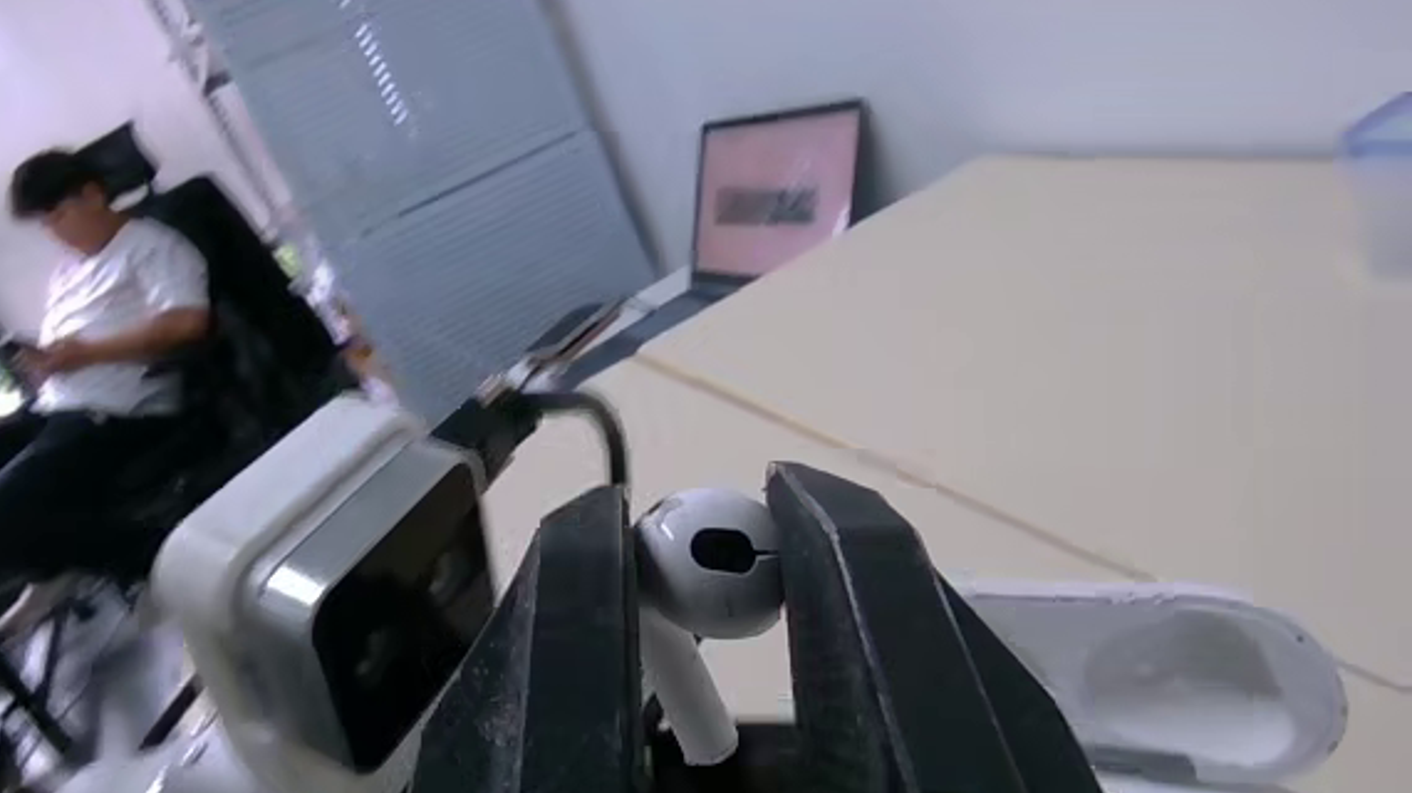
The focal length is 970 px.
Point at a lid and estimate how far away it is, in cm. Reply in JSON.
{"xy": [1177, 682], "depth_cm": 10.0}
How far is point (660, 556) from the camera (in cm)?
9.7
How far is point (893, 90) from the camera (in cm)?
89.7
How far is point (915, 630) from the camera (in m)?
0.07
